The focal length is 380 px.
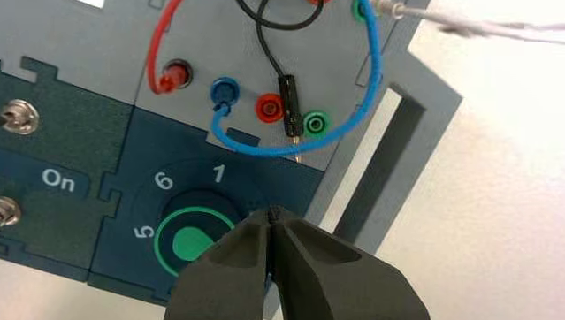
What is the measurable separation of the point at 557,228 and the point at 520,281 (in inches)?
2.21

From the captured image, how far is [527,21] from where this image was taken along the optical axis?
26.8 cm

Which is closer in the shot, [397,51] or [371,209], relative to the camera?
[397,51]

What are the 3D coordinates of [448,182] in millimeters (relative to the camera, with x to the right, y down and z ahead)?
(129, 18, 307)

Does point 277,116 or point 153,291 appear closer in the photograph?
point 277,116

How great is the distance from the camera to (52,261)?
19.6 centimetres

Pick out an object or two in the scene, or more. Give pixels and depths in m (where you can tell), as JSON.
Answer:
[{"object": "black wire", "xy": [289, 102]}, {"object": "blue wire", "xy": [376, 40]}, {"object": "blue plug", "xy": [225, 93], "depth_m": 0.170}, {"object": "red wire", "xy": [172, 3]}, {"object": "white wire", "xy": [493, 27]}]

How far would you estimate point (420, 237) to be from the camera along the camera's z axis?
32.3cm

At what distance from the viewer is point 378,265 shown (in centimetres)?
8.9

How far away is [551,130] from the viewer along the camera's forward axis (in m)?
0.300

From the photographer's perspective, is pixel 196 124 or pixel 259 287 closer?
pixel 259 287

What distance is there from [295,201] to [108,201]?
0.097 m

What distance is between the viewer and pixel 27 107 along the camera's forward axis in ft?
0.537

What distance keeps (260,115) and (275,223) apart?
0.227 feet

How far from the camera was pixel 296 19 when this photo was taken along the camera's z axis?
0.536 feet

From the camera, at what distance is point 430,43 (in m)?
0.266

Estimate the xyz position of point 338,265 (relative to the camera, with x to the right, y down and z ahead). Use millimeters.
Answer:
(12, 24, 88)

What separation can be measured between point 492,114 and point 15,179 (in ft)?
1.023
